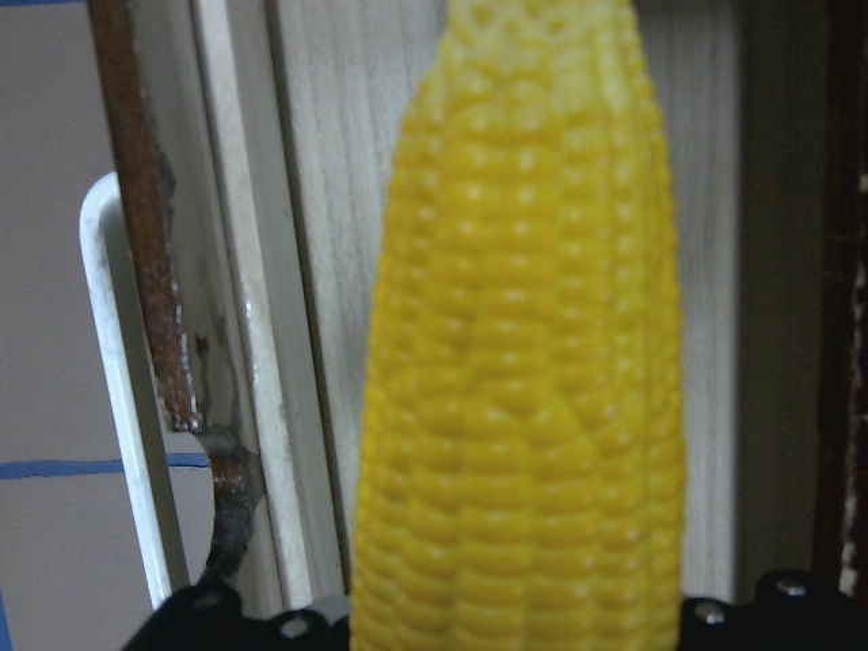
[request] What distance lies between the corn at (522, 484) and the tips of the gripper?
[reply] Estimated at 91 millimetres.
